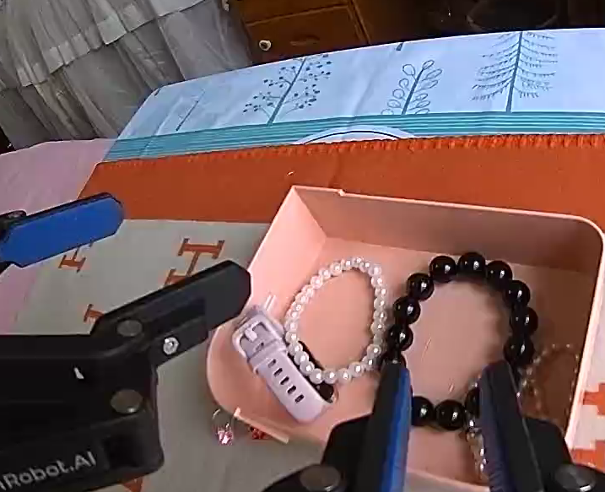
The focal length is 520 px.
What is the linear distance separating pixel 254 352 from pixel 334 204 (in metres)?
0.099

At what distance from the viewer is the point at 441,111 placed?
1.178ft

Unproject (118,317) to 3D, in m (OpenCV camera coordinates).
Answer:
(-0.050, 0.019, 0.131)

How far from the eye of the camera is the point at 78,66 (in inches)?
59.33

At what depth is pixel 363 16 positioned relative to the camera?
1149mm

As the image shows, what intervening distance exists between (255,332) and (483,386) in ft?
0.482

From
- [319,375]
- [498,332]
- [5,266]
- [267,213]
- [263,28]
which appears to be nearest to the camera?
[5,266]

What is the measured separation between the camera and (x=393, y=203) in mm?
263

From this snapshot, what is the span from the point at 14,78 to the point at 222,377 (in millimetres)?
2009

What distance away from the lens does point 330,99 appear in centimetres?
42.9

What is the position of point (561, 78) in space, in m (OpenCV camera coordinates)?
(0.183, -0.124, 0.327)

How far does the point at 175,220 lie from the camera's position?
0.423m

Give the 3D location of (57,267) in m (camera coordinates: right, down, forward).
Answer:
(-0.251, 0.021, 0.481)

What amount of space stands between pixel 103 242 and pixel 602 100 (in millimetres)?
434

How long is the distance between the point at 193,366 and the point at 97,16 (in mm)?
1347

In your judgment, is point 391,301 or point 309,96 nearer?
point 391,301

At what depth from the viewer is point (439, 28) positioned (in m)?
1.204

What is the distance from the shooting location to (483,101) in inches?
13.66

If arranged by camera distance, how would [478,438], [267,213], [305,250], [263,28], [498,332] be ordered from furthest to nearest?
[263,28] → [267,213] → [305,250] → [498,332] → [478,438]

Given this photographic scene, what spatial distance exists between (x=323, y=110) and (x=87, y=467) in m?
0.366

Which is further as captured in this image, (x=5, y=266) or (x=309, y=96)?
(x=309, y=96)

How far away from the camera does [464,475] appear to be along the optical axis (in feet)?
0.680

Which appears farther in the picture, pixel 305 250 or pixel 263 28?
pixel 263 28
